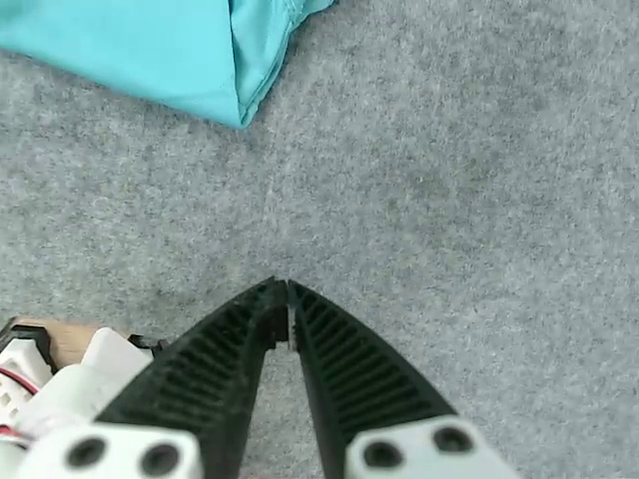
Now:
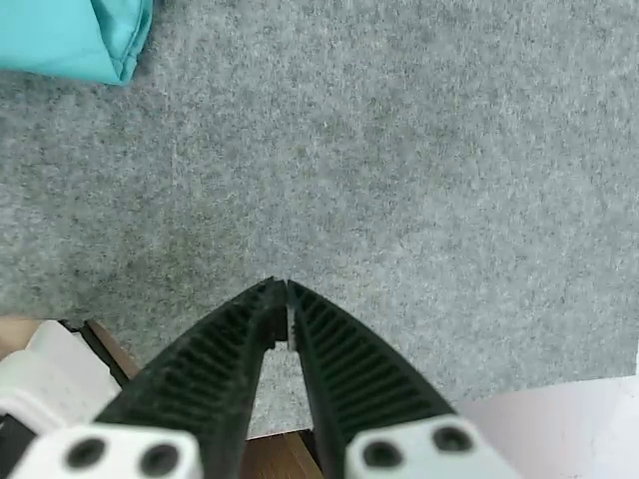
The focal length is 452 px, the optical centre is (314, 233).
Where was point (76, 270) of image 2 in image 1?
[159, 290]
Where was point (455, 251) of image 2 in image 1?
[530, 325]
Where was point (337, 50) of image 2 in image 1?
[446, 107]
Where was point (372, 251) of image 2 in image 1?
[445, 313]
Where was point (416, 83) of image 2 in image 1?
[520, 149]
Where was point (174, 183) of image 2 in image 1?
[264, 218]
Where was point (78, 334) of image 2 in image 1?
[148, 352]
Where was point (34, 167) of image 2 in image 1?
[139, 186]
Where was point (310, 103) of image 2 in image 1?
[409, 156]
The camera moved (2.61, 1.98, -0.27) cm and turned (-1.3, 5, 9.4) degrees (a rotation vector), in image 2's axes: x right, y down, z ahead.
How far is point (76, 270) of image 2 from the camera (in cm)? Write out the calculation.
Same point in image 1: (159, 290)
Lens distortion: small
With the camera's turn undone = (159, 290) rotated by (1.3, -5, -9.4) degrees = (125, 310)
Shift in x = 125 - 76 = 49 px
Pixels from centre = 125 - 314 = -189 px
Depth = (focal length × move right - pixels from centre × move ahead) / shift = (452 × 2.61 - (-189) × (-0.27)) / 49 = (1179.72 - 51.03) / 49 = 1128.69 / 49 = 23.0 cm
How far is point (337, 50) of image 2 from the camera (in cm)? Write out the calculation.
Same point in image 1: (446, 107)
Lens distortion: small
With the camera's turn undone = (446, 107) rotated by (1.3, -5, -9.4) degrees = (382, 82)
Shift in x = 382 - 337 = 45 px
Pixels from centre = 382 - 314 = 68 px
Depth = (focal length × move right - pixels from centre × move ahead) / shift = (452 × 2.61 - 68 × (-0.27)) / 45 = (1179.72 - (-18.36)) / 45 = 1198.08 / 45 = 26.6 cm
